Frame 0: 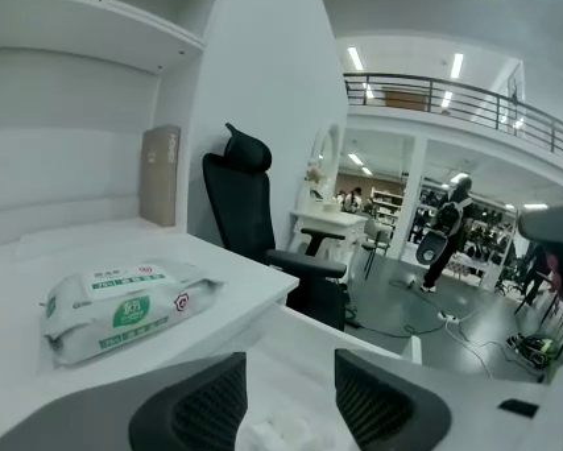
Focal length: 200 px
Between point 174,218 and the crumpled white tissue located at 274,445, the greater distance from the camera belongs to point 174,218.
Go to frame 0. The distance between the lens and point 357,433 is 0.063m.
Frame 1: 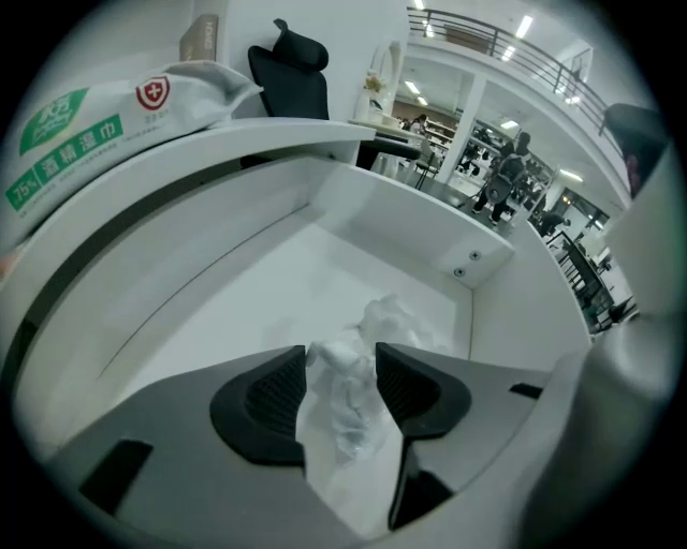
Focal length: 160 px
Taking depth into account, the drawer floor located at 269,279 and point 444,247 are 0.205m apart.
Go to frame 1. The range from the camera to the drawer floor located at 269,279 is 0.156m.
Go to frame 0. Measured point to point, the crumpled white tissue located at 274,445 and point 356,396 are 0.188m apart.
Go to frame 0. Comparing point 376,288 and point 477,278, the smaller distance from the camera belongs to point 376,288.
